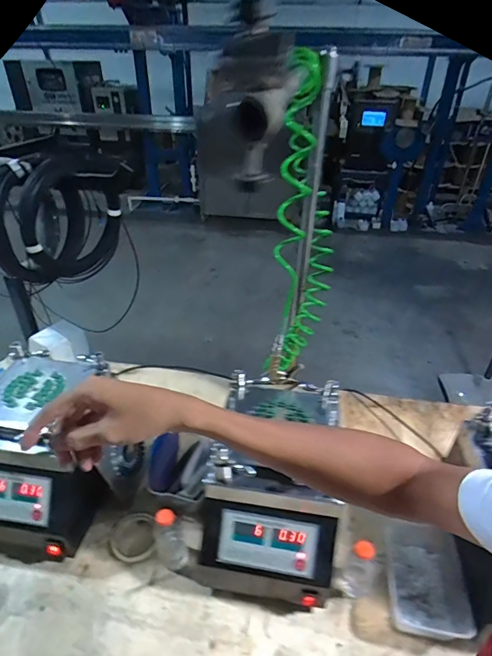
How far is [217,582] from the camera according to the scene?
0.715 metres

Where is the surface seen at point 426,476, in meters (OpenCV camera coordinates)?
(0.174, 0.143, 0.380)

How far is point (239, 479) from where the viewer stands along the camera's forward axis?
62.9 cm

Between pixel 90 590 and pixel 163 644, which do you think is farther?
pixel 90 590

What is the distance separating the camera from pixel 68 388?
747 millimetres

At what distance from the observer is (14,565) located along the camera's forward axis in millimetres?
737

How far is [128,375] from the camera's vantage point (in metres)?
1.164

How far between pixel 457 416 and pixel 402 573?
18.04 inches

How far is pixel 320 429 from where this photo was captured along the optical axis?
0.415 metres

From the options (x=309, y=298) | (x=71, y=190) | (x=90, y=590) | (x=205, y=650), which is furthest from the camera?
(x=71, y=190)

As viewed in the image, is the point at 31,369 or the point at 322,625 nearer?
the point at 322,625

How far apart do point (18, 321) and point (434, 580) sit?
1.243 metres

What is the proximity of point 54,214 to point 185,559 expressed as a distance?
3.225 feet

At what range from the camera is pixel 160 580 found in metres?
0.721

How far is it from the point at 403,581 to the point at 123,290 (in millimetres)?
1808

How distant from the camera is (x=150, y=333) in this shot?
2457 millimetres

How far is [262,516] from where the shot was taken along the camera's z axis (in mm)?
635

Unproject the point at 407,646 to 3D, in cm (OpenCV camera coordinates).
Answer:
(26.4, 52.1, 64.5)

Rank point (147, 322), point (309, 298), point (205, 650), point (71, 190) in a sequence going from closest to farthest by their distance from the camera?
point (205, 650) < point (309, 298) < point (71, 190) < point (147, 322)

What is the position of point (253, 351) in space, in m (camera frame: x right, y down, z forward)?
(0.043, 0.139, 2.311)

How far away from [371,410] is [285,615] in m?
0.540

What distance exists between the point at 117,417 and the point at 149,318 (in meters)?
2.172
